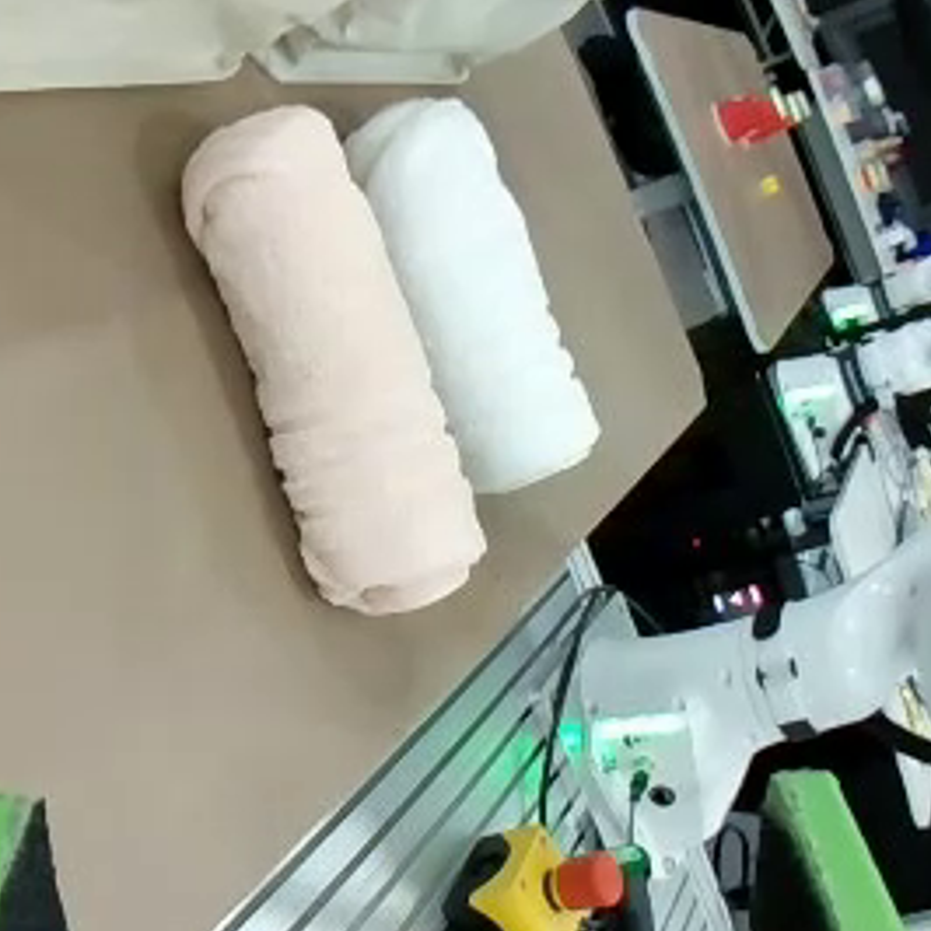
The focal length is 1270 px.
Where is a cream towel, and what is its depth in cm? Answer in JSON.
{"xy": [278, 218], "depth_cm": 50.6}
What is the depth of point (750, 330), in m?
1.983
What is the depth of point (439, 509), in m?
0.521
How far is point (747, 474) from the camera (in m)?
2.020
